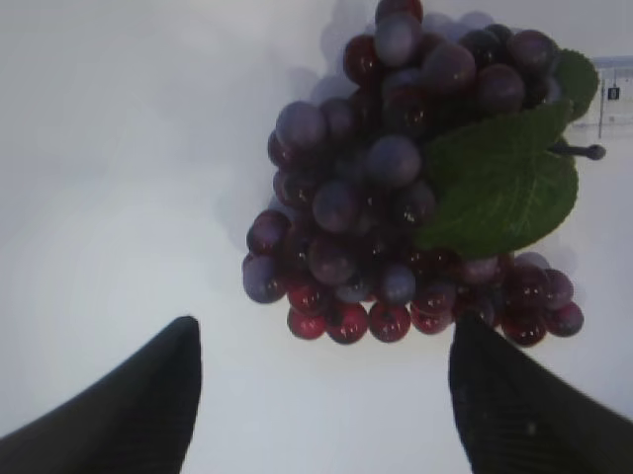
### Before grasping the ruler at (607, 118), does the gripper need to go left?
No

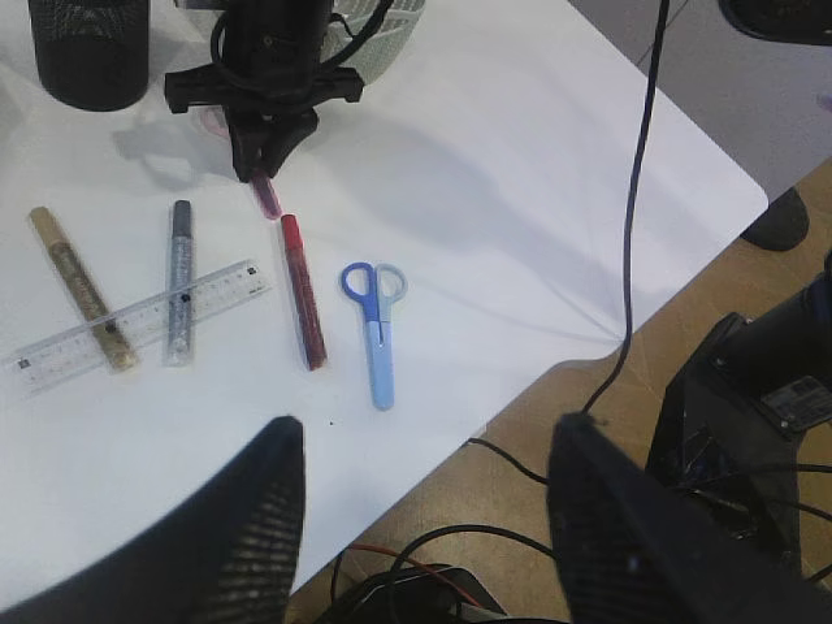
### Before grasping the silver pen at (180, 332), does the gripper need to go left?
Yes

